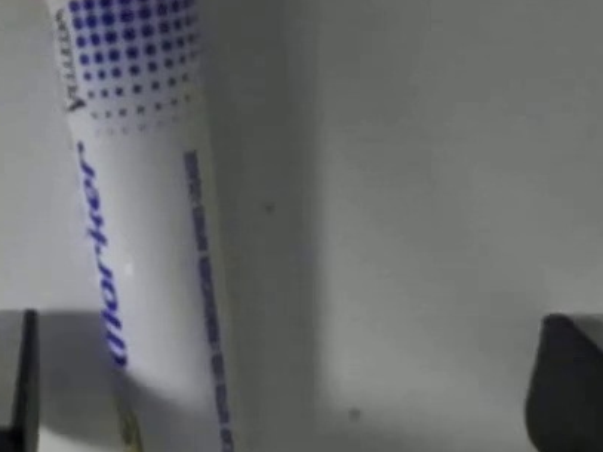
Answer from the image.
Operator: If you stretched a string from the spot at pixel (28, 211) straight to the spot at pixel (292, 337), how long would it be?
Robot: Approximately 4.8 cm
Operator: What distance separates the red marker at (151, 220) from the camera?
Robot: Approximately 15.4 cm
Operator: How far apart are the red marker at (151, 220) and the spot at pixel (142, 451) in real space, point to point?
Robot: Approximately 3.8 cm
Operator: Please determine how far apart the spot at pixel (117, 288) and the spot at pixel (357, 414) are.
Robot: Approximately 5.0 cm
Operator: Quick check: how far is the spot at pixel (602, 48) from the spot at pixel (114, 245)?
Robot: Approximately 8.0 cm
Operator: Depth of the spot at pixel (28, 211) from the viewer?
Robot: Approximately 16.5 cm
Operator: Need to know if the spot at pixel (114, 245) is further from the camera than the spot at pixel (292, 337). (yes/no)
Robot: No
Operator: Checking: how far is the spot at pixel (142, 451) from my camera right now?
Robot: Approximately 16.6 cm
